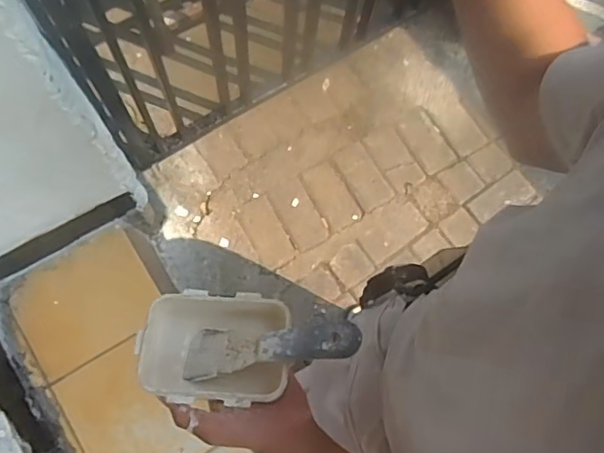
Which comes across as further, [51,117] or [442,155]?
[442,155]

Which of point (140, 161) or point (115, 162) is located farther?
point (140, 161)

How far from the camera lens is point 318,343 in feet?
1.601

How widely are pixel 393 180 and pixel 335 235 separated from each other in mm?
225

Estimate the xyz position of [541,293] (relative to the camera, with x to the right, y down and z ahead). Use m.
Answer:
(0.124, 0.035, 0.290)

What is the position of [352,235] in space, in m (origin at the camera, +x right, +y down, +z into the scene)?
(0.139, 0.024, 1.537)

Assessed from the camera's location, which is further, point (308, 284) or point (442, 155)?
point (442, 155)

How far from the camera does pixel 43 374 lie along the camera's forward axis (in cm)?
119.3

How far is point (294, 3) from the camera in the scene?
1.697 meters

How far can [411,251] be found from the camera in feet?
5.003

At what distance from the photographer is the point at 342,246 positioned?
5.021 ft

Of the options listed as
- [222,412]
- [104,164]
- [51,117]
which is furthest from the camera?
[104,164]

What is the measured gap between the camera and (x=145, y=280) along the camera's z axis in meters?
1.257

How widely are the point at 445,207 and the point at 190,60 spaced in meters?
0.862

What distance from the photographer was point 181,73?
5.389 feet

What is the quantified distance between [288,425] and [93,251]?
0.877 m

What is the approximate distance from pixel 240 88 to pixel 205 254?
52.4 cm

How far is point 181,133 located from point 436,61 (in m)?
0.781

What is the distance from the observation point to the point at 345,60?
65.88 inches

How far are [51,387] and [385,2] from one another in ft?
4.487

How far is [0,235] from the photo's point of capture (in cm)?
104.6

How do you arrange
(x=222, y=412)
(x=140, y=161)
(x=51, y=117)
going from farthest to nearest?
(x=140, y=161)
(x=51, y=117)
(x=222, y=412)

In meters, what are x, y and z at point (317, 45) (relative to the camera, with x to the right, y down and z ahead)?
(0.048, -0.560, 1.731)
